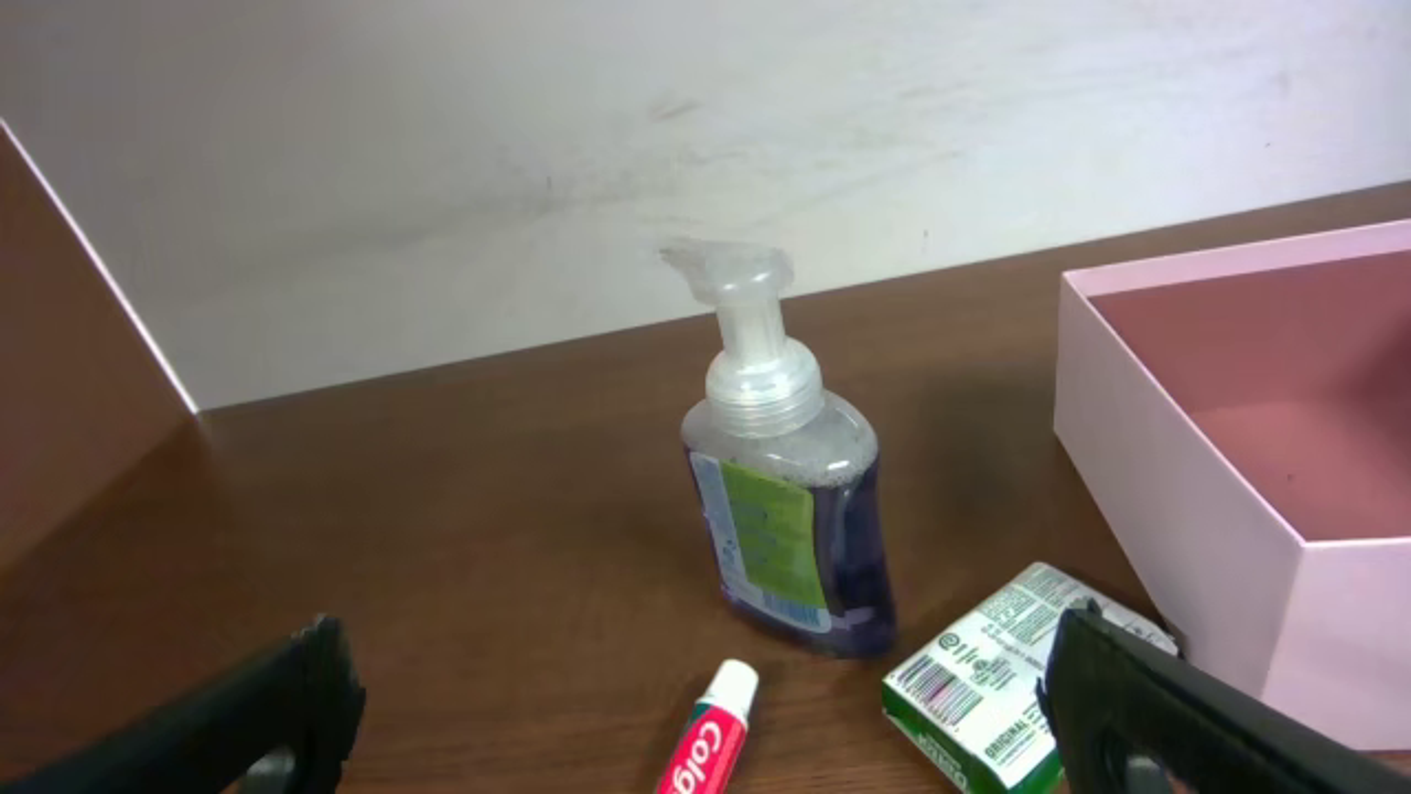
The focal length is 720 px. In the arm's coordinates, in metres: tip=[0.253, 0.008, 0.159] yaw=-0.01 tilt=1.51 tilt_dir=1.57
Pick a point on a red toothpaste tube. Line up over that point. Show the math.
Red toothpaste tube: pixel (706, 746)
Spot straight below the gripper: below the image
Offset right in the image ≈ -0.030 m
Offset up in the image ≈ 0.089 m
Image right, in the arm's axes = (cos(yaw), sin(yaw)) = (cos(-0.01), sin(-0.01)) = (1.000, -0.010)
Image up, in the arm's axes = (-sin(yaw), cos(yaw)) = (0.010, 1.000)
Move = offset right × image right + offset up × image up = -0.030 × (1.000, -0.010) + 0.089 × (0.010, 1.000) = (-0.029, 0.089) m
Goal = tip + move = (0.253, 0.008) + (-0.029, 0.089) = (0.224, 0.097) m
Distance to move = √((-0.029)² + 0.089²) = 0.094 m
Lined up already (within 0.02 m)? 0.094 ≥ 0.02, so no
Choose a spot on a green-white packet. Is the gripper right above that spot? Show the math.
Green-white packet: pixel (995, 684)
Spot straight below the gripper: below the image
Offset right in the image ≈ 0.066 m
Offset up in the image ≈ 0.084 m
Image right, in the arm's axes = (cos(yaw), sin(yaw)) = (cos(-0.01), sin(-0.01)) = (1.000, -0.010)
Image up, in the arm's axes = (-sin(yaw), cos(yaw)) = (0.010, 1.000)
Move = offset right × image right + offset up × image up = 0.066 × (1.000, -0.010) + 0.084 × (0.010, 1.000) = (0.067, 0.083) m
Goal = tip + move = (0.253, 0.008) + (0.067, 0.083) = (0.320, 0.091) m
Distance to move = √(0.067² + 0.083²) = 0.107 m
Lined up (within 0.02 m)? 0.107 ≥ 0.02, so no
